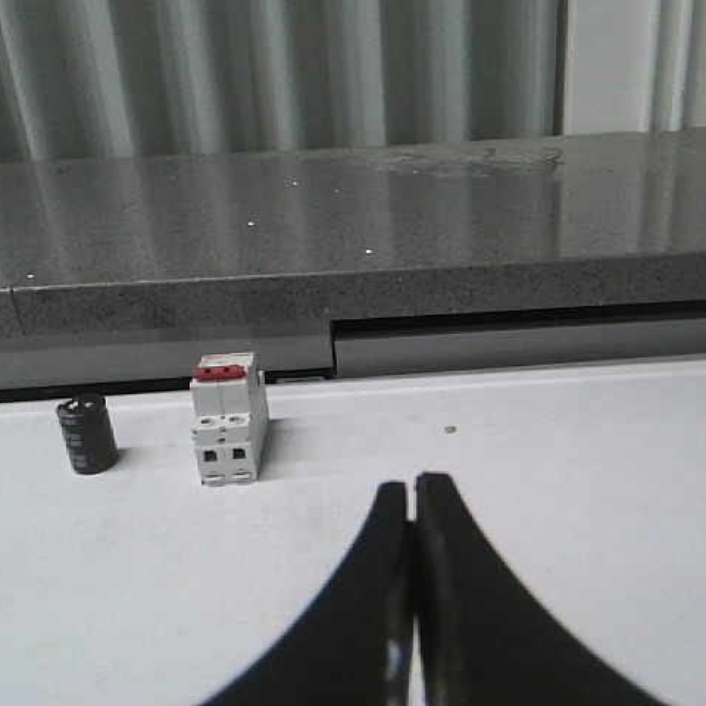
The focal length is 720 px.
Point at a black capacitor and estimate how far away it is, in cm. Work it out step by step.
Location: (91, 449)
Opposite edges: (78, 396), (97, 473)
Size in the image = sqrt((97 - 78)^2 + (473 - 396)^2) = 79 px
True size: about 5.2 cm
Depth = focal length * true size / size in the image = 720 * 5.2 / 79 = 47.4 cm
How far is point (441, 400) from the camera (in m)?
0.56
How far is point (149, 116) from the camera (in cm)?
106.2
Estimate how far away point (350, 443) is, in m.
0.50
